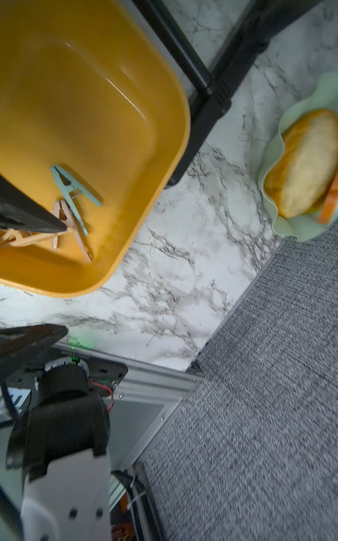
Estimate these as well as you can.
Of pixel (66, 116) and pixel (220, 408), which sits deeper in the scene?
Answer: I think pixel (220, 408).
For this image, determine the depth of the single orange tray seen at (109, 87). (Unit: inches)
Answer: I'd say 7.8 in.
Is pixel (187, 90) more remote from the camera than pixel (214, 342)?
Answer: No.
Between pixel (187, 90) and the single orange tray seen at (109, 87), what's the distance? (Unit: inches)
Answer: My estimate is 3.4 in.
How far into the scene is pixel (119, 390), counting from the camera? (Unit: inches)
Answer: Looks like 14.2 in.
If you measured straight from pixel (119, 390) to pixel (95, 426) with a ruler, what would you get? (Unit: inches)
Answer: approx 7.4 in
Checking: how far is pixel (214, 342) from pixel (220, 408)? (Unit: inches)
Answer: ~5.6 in
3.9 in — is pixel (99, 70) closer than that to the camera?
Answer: No.
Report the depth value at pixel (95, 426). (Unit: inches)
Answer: 7.4 in or so.
